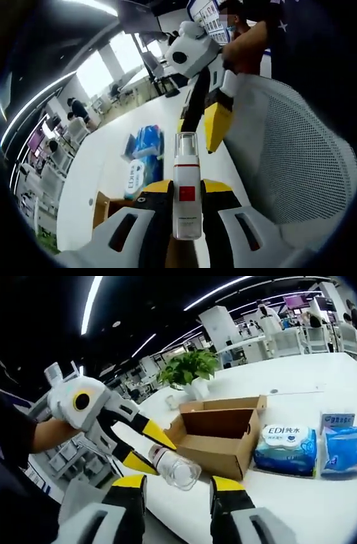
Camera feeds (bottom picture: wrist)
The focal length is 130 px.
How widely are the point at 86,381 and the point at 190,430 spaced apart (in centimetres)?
42.3

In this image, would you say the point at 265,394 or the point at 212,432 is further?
the point at 265,394

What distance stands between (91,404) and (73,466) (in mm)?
2661

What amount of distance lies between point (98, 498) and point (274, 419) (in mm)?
533

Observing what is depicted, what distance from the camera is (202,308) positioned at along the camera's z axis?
13.981ft

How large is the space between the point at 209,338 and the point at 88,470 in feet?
20.548

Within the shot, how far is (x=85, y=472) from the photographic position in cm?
172.1

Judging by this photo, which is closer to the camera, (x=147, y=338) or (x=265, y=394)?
(x=265, y=394)

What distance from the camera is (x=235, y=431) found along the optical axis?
37.0 centimetres

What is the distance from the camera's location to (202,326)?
16.848 feet

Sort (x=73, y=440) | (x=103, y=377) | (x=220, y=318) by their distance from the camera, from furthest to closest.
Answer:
(x=103, y=377) → (x=220, y=318) → (x=73, y=440)

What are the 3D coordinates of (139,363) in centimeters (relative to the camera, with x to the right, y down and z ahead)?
(-180.7, -216.1, 573.4)

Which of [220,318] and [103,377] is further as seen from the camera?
[103,377]

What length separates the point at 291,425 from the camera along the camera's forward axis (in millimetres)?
210

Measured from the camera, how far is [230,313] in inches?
190.28

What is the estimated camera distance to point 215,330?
472.3cm

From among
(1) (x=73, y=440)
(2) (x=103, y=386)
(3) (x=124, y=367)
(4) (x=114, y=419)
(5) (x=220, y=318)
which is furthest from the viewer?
(3) (x=124, y=367)

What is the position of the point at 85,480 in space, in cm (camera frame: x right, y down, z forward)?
(-164.7, 122.9, 168.9)

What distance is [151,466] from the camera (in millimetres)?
149

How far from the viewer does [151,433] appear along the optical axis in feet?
0.530

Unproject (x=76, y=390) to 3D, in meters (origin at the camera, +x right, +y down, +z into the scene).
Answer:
(-0.129, -0.026, 0.131)

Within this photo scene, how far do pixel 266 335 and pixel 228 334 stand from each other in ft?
10.317

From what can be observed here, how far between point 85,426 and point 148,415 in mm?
933
